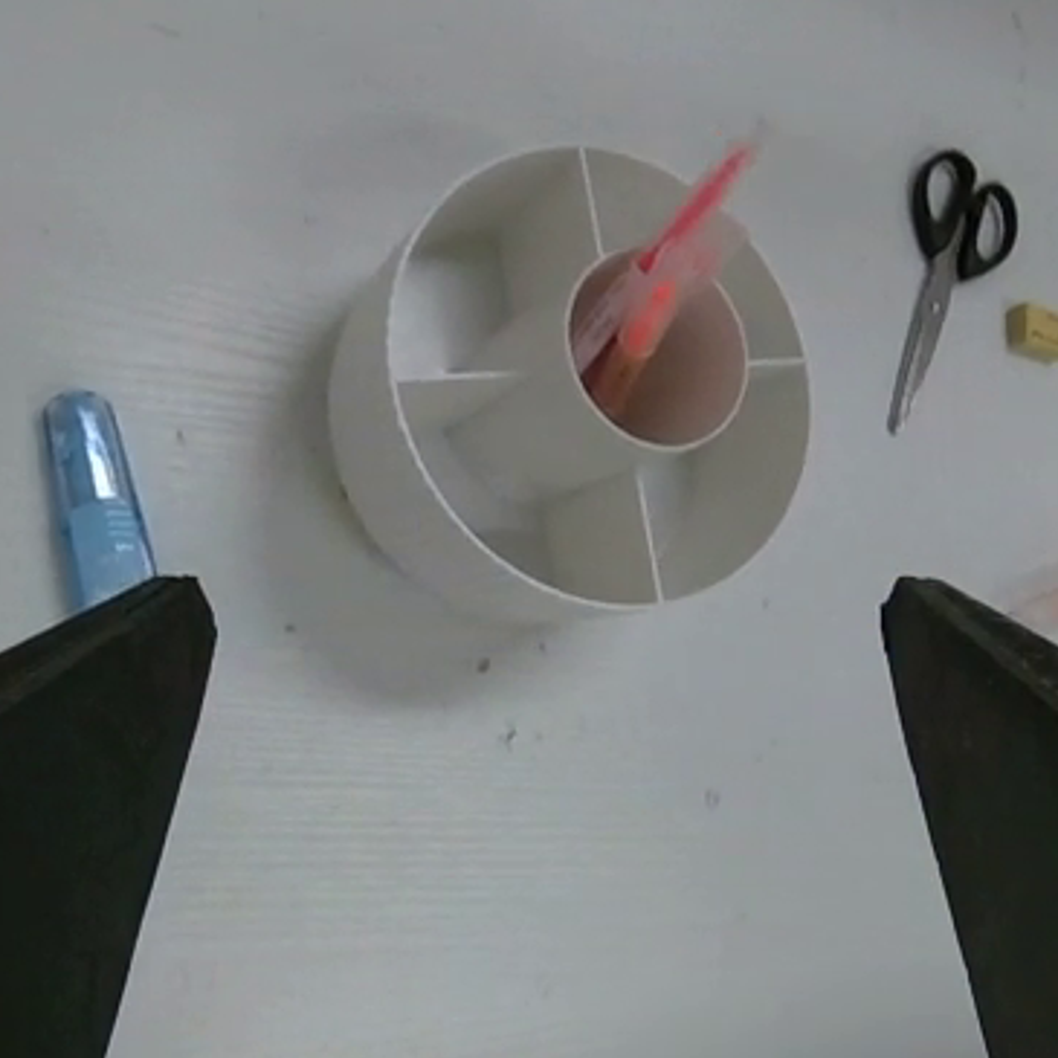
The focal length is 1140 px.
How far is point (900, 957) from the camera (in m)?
0.465
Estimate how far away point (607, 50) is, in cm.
48.7
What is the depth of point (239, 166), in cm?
39.9
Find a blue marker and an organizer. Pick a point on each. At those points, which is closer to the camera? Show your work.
Blue marker: at (97, 502), depth ≈ 34.3 cm
Organizer: at (540, 511), depth ≈ 39.1 cm
Comparison: 34.3 < 39.1
Closer: blue marker
